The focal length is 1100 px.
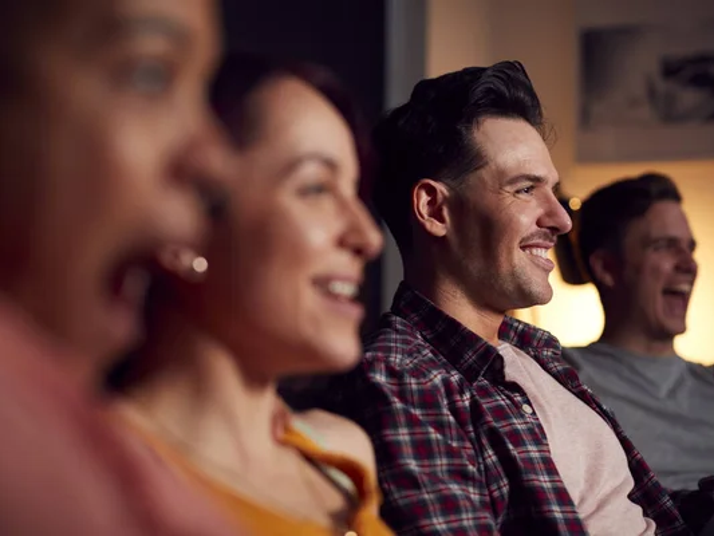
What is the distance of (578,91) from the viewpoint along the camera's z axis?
2690mm

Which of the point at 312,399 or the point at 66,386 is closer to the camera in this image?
the point at 66,386

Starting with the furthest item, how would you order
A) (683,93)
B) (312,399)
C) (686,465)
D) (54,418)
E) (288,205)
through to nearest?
(683,93) → (686,465) → (312,399) → (288,205) → (54,418)

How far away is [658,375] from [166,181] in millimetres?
1683

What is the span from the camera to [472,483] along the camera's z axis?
1.12 metres

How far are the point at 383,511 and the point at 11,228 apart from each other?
0.75 m

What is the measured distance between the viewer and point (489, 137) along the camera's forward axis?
1374 mm

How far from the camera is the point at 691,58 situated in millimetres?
2674

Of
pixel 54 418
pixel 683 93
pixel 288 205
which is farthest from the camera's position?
pixel 683 93

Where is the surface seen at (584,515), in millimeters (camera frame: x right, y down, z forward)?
(258, 280, 1248)

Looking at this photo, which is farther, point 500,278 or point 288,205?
point 500,278

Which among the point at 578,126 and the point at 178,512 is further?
the point at 578,126

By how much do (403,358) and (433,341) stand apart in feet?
0.39

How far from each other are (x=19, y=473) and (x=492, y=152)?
3.68ft

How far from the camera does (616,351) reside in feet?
6.46

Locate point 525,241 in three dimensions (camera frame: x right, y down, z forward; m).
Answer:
(0.21, -0.03, 1.36)

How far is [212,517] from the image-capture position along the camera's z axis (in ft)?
1.19

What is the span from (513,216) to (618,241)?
0.83 metres

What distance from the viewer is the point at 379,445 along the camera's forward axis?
1.08 meters

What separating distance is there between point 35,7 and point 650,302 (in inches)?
72.0

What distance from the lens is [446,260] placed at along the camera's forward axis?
1.37m

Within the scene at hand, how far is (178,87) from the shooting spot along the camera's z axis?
38cm

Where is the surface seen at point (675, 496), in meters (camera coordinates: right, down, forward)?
(0.45, 0.33, 1.57)
